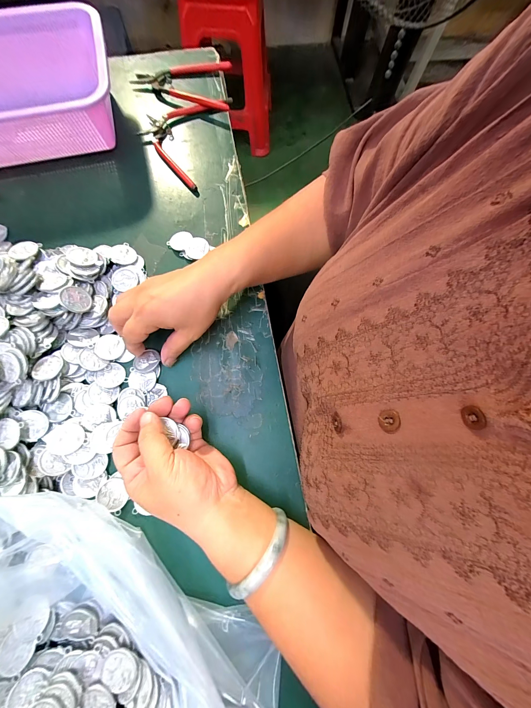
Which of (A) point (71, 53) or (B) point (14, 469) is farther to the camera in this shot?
(A) point (71, 53)

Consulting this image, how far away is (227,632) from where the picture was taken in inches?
8.87

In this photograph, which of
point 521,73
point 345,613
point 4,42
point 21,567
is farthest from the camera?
point 4,42

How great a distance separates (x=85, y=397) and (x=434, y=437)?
1.009ft

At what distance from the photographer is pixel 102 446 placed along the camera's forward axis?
255mm

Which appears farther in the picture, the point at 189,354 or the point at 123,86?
the point at 123,86

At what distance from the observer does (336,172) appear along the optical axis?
25.8cm

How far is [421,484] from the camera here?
5.48 inches

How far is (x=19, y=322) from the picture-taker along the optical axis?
10.23 inches

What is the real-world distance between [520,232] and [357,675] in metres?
0.282

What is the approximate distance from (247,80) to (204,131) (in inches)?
43.69

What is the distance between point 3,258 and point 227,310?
254 mm

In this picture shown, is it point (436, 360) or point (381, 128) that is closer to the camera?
point (436, 360)

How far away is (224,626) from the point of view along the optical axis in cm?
22.7

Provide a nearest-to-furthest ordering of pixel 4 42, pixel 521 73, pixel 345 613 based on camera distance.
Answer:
1. pixel 521 73
2. pixel 345 613
3. pixel 4 42

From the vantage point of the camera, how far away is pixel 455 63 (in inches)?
63.68

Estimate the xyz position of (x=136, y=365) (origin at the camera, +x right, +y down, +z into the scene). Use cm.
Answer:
(-14.3, 1.2, 28.2)

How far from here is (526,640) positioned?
10.2 cm

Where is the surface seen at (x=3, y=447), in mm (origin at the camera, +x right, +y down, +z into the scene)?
(-242, 86, 235)

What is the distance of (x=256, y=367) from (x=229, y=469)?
4.36 inches

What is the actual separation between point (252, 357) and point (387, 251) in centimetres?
17.1

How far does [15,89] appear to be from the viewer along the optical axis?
0.367 m

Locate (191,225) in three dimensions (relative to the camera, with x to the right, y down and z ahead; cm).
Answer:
(-9.9, -17.1, 33.8)
